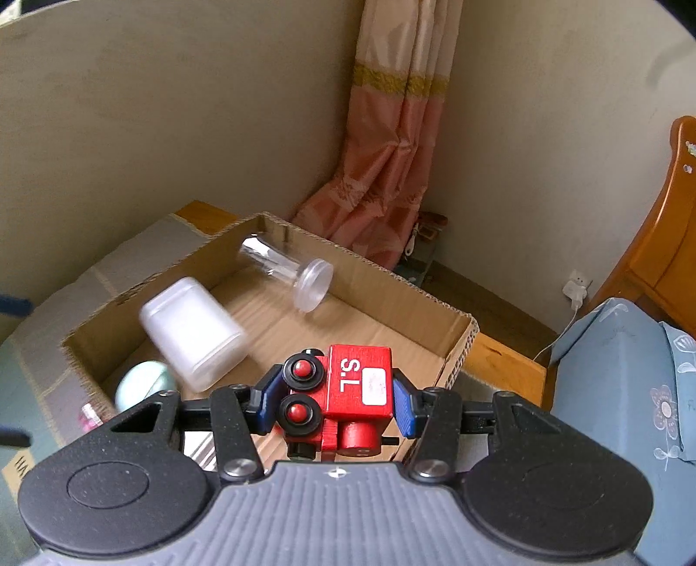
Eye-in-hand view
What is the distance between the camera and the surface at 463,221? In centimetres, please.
107.8 centimetres.
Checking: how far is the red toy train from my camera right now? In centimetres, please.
12.2 centimetres.
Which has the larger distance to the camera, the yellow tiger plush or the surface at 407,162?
Can't see any yellow tiger plush.
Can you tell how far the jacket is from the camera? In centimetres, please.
No jacket visible.
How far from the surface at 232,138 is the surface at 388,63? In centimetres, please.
39.0 centimetres.
